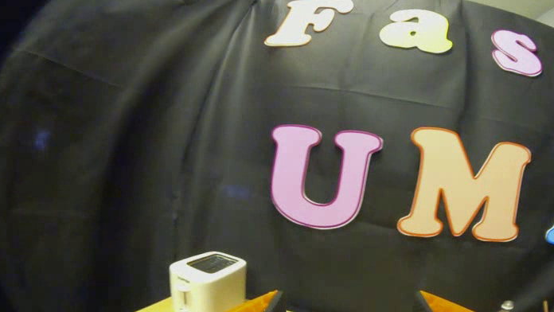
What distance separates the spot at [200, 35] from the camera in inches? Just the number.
31.5
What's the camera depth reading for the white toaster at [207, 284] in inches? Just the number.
18.4
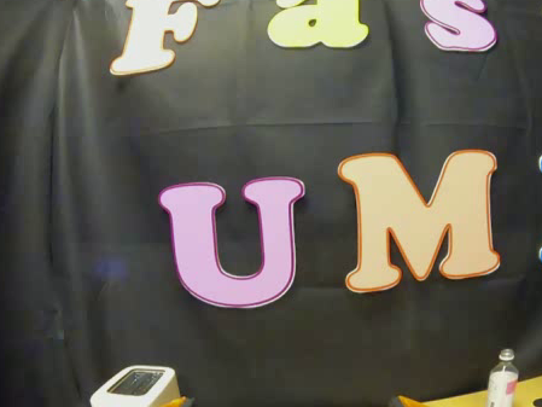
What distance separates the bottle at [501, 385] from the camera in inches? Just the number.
21.5
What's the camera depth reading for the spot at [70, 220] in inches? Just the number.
31.7
